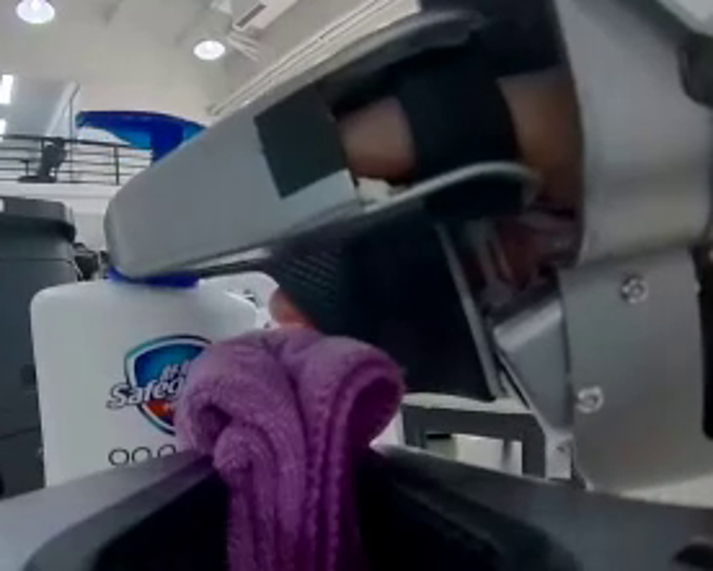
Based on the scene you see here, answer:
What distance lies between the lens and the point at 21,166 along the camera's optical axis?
12.808 feet

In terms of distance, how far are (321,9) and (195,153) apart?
607.9cm

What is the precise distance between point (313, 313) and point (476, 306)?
5.6 cm

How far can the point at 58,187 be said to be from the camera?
416.9cm

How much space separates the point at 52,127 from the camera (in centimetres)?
435.4

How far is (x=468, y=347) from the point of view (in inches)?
5.38

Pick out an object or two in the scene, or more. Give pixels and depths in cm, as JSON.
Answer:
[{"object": "cloth", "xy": [288, 479], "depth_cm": 6.4}]

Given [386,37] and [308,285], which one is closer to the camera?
[386,37]

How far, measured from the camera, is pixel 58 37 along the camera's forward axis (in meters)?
3.807

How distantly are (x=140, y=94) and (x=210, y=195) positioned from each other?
6.809 meters

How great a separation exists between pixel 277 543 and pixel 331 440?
0.022m

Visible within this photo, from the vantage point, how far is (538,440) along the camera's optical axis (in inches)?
35.13

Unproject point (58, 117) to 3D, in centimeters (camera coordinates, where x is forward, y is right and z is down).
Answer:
(435.1, -430.1, -246.6)

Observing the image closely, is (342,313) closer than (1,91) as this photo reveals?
Yes

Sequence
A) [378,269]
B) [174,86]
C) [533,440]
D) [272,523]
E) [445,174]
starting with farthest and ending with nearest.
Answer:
[174,86] → [533,440] → [378,269] → [445,174] → [272,523]

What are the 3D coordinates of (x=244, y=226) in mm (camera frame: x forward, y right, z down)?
(94, -28, -15)

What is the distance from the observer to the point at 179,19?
15.864 ft

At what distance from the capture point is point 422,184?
91 millimetres
